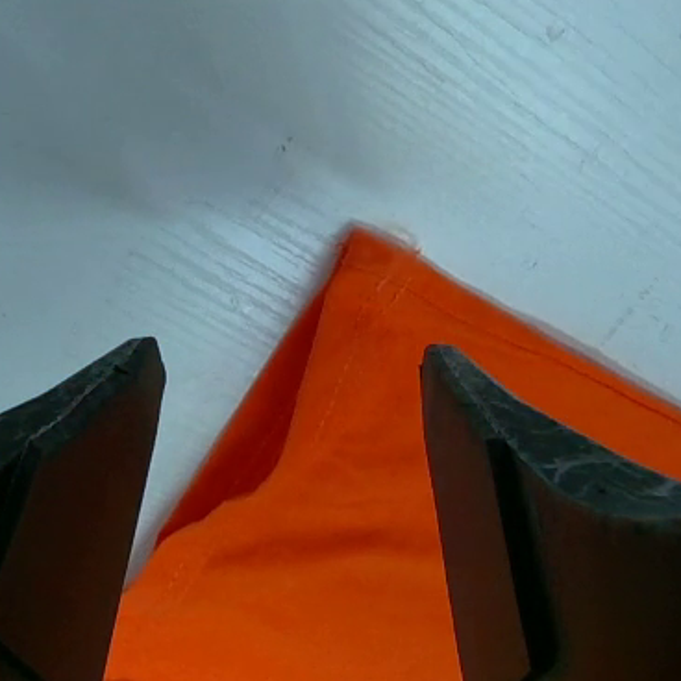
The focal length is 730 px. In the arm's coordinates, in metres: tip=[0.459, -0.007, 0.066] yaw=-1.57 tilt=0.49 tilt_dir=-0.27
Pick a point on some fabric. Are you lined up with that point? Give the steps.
Fabric: pixel (287, 593)
Going straight down, the gripper lands at: (269, 268)
Gap right in the image ~ 0.003 m
Gap up in the image ~ -0.120 m
Image right, in the arm's axes = (cos(yaw), sin(yaw)) = (cos(-1.57), sin(-1.57)) = (0.001, -1.000)
Image up, in the arm's axes = (-sin(yaw), cos(yaw)) = (1.000, 0.001)
Move = gap right * image right + gap up * image up = 0.003 * (0.001, -1.000) + (-0.120) * (1.000, 0.001) = (-0.120, -0.003) m
Goal = tip + move = (0.459, -0.007) + (-0.120, -0.003) = (0.339, -0.010) m
Distance to move = sqrt((-0.120)**2 + (-0.003)**2) = 0.120 m
Lined up (within 0.02 m)? 0.120 >= 0.02, so no
